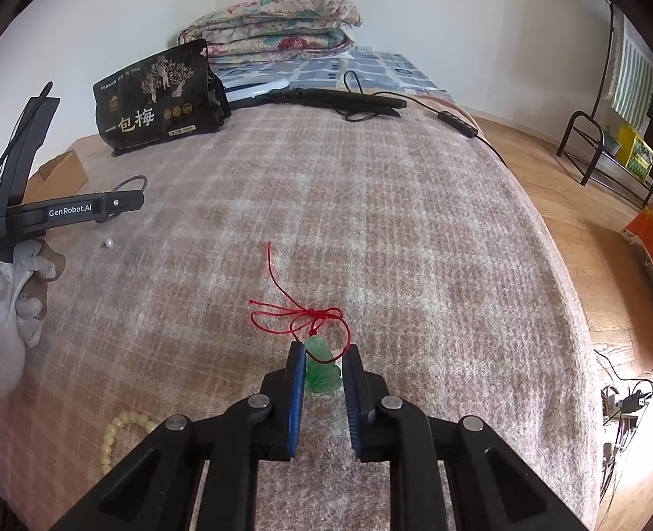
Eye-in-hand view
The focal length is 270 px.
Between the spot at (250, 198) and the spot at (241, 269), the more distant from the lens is the spot at (250, 198).
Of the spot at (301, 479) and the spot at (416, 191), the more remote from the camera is the spot at (416, 191).
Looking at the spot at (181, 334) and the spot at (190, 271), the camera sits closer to the spot at (181, 334).
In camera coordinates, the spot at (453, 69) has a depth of 44 inches.
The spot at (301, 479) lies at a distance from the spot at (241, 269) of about 5 inches.
